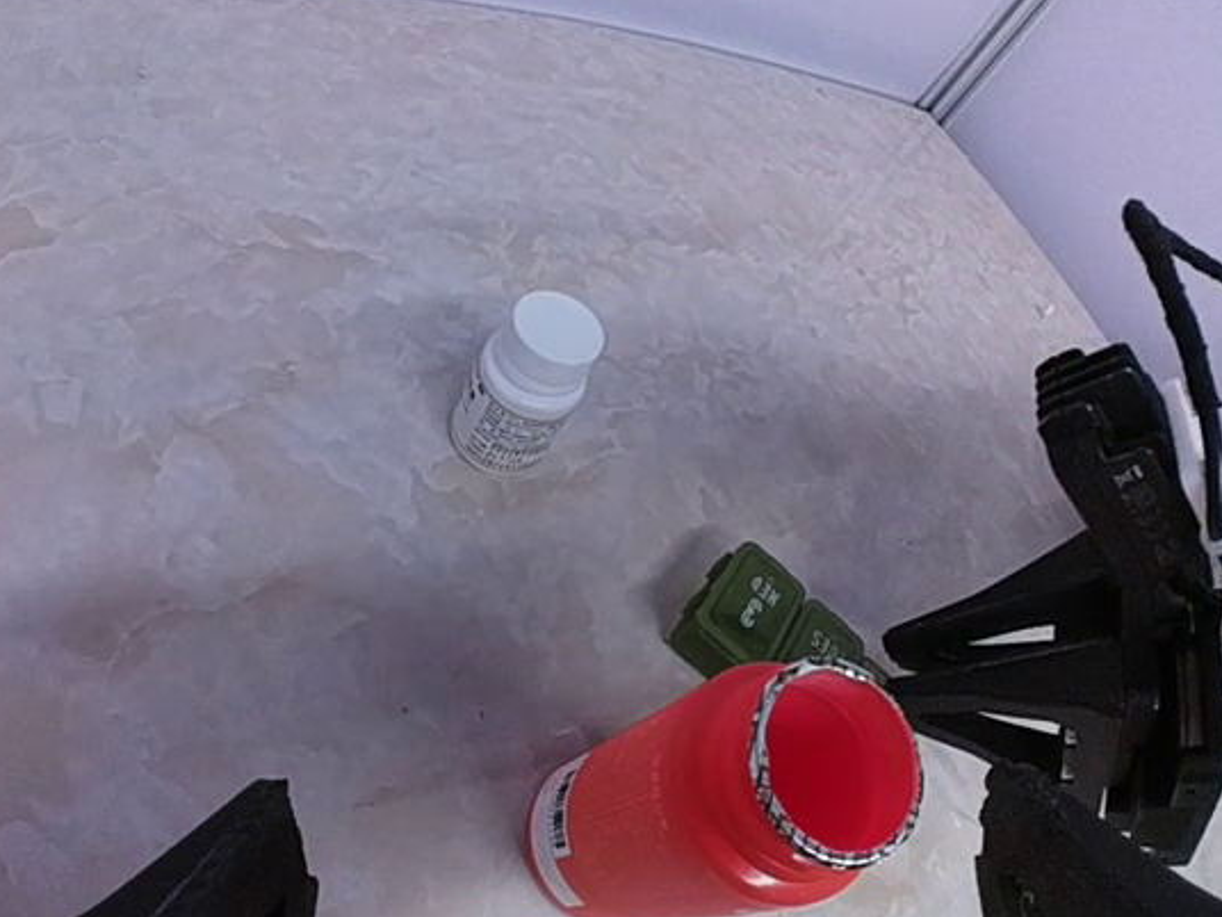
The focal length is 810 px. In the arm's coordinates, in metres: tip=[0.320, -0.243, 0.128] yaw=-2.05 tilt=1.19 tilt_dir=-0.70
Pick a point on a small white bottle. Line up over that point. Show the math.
Small white bottle: pixel (530, 372)
Spot straight below the gripper: (424, 899)
Gap right in the picture ~ 0.003 m
Gap up in the picture ~ 0.138 m
Picture right, in the arm's axes = (cos(yaw), sin(yaw)) = (cos(-2.05), sin(-2.05)) = (-0.461, -0.887)
Picture up, in the arm's axes = (-sin(yaw), cos(yaw)) = (0.887, -0.461)
Move = gap right * picture right + gap up * picture up = 0.003 * (-0.461, -0.887) + 0.138 * (0.887, -0.461) = (0.121, -0.066) m
Target = tip + move = (0.320, -0.243) + (0.121, -0.066) = (0.441, -0.309) m
Length of the move = sqrt(0.121**2 + (-0.066)**2) = 0.138 m
Lined up before moving (within 0.02 m)? 0.138 >= 0.02, so no
